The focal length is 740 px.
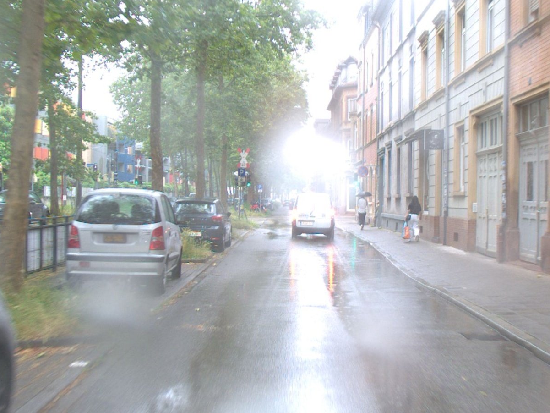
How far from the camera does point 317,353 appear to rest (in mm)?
7488

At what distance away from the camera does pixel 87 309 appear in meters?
8.77

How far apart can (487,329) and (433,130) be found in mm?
14970

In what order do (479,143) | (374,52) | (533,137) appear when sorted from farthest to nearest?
(374,52) → (479,143) → (533,137)

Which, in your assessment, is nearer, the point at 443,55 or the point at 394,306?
the point at 394,306

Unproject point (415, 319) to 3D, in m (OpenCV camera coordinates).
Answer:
(1.80, 1.39, 9.47)

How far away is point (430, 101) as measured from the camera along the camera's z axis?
26.0 meters

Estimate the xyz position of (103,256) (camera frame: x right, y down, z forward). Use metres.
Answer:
(-2.58, 0.73, 11.31)

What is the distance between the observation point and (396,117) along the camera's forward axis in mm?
34593

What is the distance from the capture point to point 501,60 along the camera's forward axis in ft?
56.6

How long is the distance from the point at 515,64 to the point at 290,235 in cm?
1474

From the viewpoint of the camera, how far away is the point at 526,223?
16218 mm

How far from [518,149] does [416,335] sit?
30.3 ft

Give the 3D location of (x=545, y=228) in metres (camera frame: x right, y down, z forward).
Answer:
(5.60, 0.43, 15.09)

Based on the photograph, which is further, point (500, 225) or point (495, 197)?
point (495, 197)

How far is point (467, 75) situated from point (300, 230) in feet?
35.3

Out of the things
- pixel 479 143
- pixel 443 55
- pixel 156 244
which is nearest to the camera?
pixel 156 244

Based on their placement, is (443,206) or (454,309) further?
(443,206)

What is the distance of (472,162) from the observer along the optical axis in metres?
20.2

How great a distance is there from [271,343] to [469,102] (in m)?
14.4

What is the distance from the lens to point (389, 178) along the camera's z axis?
121ft

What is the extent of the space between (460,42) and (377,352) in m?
16.3

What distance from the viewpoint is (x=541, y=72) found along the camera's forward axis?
14.6 m
